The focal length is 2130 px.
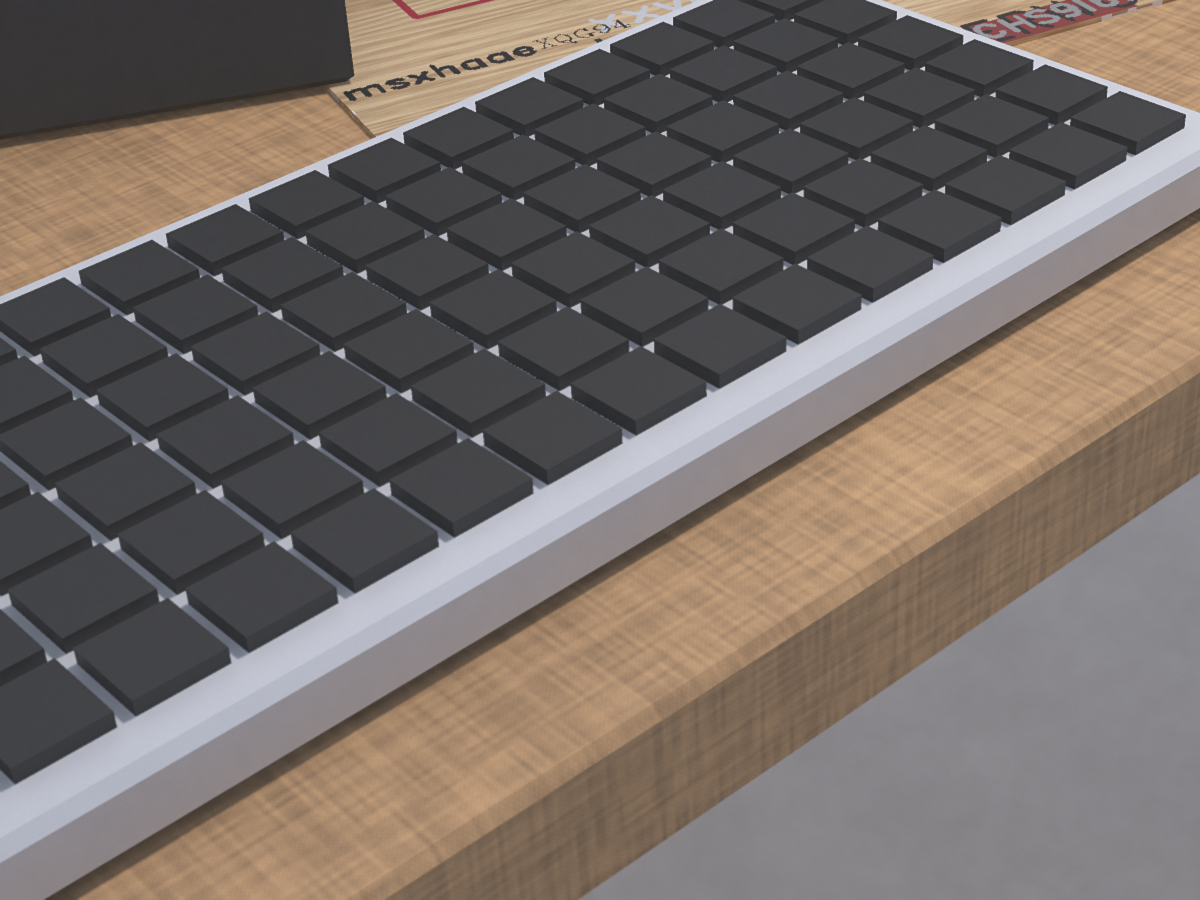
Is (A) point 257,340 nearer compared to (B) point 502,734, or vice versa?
(B) point 502,734

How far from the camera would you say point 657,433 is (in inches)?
13.68

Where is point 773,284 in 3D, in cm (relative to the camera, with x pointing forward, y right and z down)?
(37.8, 3.1, -2.9)

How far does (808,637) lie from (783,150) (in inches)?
4.85

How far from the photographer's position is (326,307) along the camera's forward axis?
0.380m

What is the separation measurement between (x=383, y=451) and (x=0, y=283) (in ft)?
0.419

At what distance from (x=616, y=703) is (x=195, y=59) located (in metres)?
0.227

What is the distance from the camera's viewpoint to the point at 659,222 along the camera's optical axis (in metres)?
0.399

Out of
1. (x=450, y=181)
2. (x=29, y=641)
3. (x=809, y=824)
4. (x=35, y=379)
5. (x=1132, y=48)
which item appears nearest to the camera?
(x=29, y=641)

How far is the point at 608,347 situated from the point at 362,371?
1.68 inches

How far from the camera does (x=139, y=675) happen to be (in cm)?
30.0

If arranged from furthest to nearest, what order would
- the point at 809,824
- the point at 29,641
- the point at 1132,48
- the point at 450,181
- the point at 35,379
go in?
the point at 809,824 → the point at 1132,48 → the point at 450,181 → the point at 35,379 → the point at 29,641

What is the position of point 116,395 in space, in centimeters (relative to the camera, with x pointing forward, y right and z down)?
(36.0, -8.1, -0.9)

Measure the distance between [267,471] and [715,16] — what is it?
185 mm

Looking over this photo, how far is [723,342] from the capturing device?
363mm

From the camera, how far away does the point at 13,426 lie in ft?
1.170

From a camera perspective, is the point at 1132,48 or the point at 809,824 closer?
the point at 1132,48

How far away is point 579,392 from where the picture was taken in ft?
1.163

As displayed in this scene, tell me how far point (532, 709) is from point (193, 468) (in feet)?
0.233

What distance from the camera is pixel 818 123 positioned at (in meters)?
0.429

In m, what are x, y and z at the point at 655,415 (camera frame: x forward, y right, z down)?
(0.348, 0.009, -0.006)

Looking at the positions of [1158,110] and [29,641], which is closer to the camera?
[29,641]

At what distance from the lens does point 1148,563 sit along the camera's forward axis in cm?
139.3
